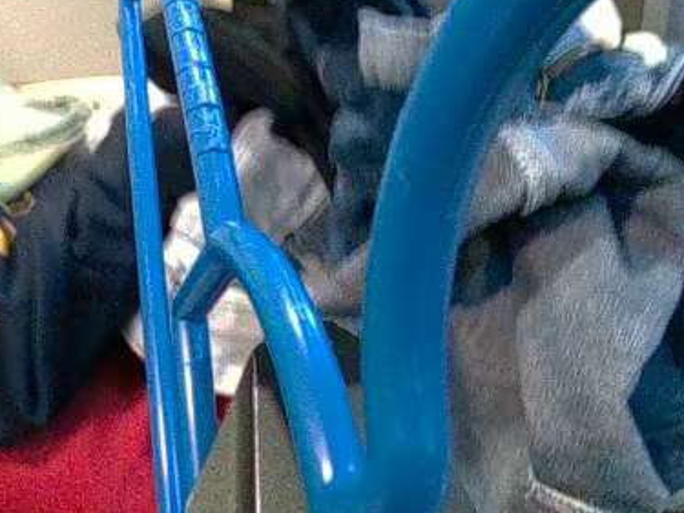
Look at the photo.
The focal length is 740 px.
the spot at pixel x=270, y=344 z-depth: 8 cm
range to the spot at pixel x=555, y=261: 25 cm
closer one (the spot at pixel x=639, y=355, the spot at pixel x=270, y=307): the spot at pixel x=270, y=307
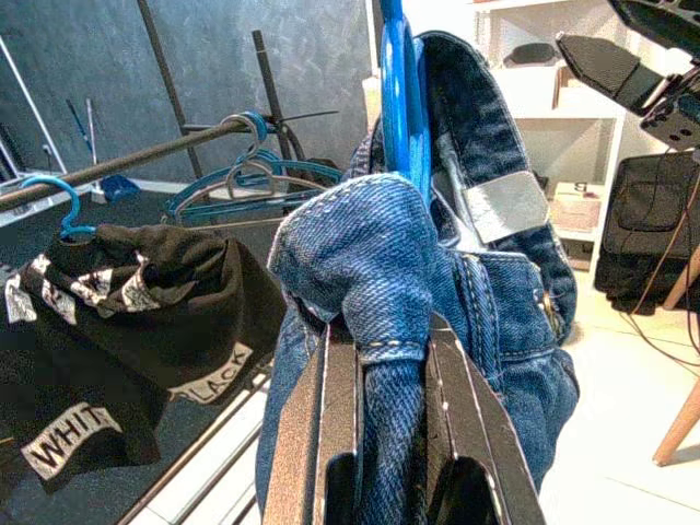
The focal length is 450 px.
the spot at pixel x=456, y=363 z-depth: 8 cm
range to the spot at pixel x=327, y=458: 6 cm
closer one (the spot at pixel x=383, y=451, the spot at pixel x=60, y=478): the spot at pixel x=383, y=451
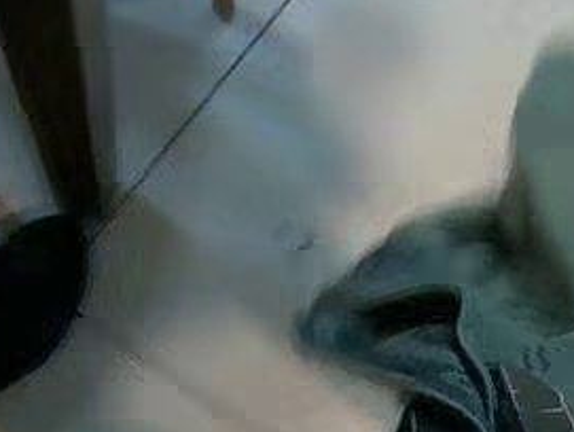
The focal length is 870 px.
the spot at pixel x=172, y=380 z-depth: 78 cm
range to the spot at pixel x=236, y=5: 87 cm
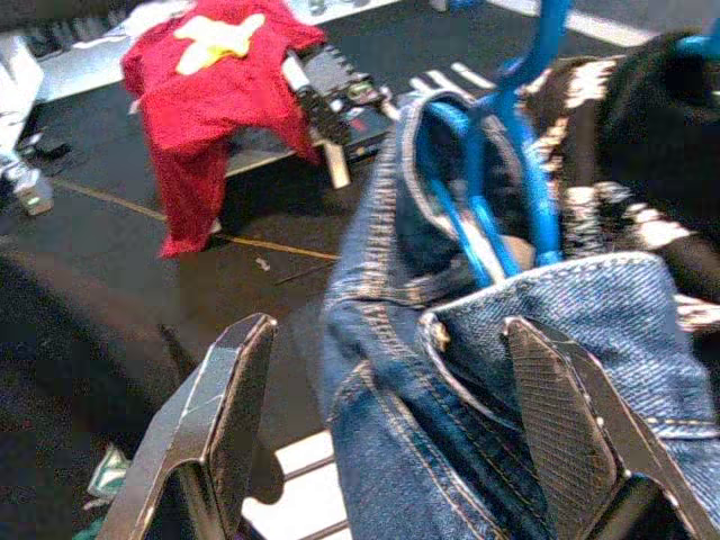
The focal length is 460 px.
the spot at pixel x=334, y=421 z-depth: 18 cm
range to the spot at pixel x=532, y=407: 10 cm
